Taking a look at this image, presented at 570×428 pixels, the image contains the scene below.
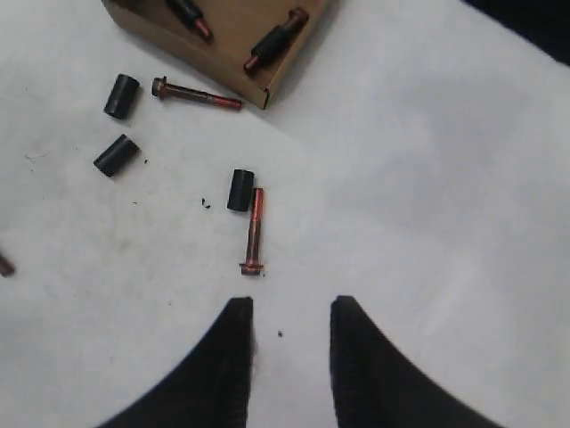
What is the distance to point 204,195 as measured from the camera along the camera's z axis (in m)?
0.376

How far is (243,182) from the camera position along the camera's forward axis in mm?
366

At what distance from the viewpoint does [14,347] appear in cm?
34.7

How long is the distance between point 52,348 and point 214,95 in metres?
0.242

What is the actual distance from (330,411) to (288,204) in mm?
183

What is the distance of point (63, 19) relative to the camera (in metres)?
0.367

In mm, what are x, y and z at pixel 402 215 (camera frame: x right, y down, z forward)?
(106, 19, 401)

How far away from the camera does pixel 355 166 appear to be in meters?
0.397

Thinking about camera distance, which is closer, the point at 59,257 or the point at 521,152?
the point at 59,257

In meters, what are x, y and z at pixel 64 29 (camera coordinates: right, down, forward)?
(-0.186, -0.138, 0.367)

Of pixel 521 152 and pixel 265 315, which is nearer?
pixel 265 315

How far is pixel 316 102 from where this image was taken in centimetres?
39.5

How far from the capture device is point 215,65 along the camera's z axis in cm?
33.8

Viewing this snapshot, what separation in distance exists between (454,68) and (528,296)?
226 millimetres

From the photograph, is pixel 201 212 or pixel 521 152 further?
pixel 521 152

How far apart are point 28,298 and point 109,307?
6.2cm

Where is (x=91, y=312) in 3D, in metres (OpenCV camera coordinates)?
(-0.159, 0.095, 0.357)

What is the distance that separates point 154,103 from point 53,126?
82 millimetres

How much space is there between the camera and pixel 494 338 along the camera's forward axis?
407 mm

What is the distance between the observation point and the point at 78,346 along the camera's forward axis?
354 millimetres
